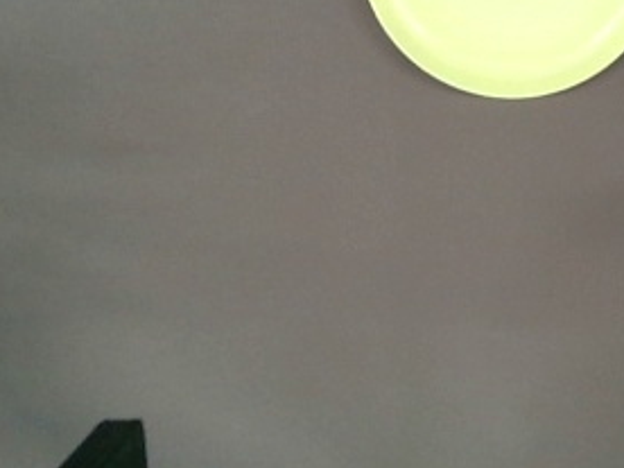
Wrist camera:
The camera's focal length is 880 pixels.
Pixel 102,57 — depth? It's roughly 58.1 centimeters from the lens.
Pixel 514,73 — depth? It's roughly 52.5 centimeters from the lens.
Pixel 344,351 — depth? It's roughly 63.0 centimeters from the lens.
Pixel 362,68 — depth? It's roughly 54.9 centimeters from the lens.
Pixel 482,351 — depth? It's roughly 61.0 centimeters from the lens.
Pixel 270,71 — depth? It's roughly 56.2 centimeters from the lens.
